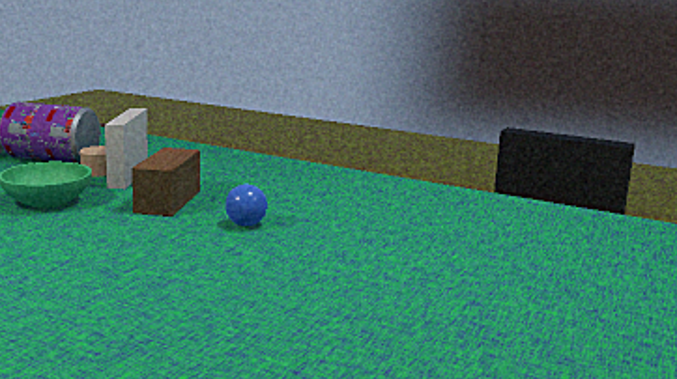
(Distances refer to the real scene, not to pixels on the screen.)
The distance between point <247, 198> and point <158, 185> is 0.104 m.
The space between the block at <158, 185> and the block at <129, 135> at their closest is 0.044 m.
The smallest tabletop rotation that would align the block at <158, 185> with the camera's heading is 7 degrees.
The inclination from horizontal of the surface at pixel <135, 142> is 90 degrees.
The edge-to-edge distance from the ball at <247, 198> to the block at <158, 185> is 0.060 m.
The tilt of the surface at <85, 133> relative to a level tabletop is 89 degrees.
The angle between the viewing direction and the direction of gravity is 73 degrees.
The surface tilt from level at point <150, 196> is 90 degrees.
